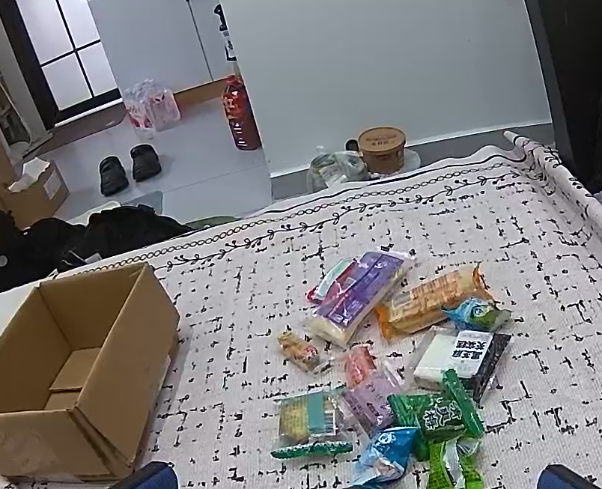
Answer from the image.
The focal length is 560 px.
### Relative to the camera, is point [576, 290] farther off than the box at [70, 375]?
No.

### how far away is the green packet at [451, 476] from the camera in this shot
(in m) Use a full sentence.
The distance from the camera to the green packet at [451, 476] is 0.342 meters.

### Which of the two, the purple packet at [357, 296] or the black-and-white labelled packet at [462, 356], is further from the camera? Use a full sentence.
Out of the purple packet at [357, 296] and the black-and-white labelled packet at [462, 356], the one further from the camera is the purple packet.

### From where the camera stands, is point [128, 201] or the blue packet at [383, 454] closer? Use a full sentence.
When point [128, 201] and the blue packet at [383, 454] are compared by distance to the camera, the closer is the blue packet at [383, 454].

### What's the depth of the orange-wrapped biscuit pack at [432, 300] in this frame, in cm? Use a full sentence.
From the viewpoint of this photo, the orange-wrapped biscuit pack at [432, 300] is 48.3 centimeters away.

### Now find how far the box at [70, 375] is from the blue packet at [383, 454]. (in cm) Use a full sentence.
A straight line from the blue packet at [383, 454] to the box at [70, 375] would be 37.8 centimeters long.

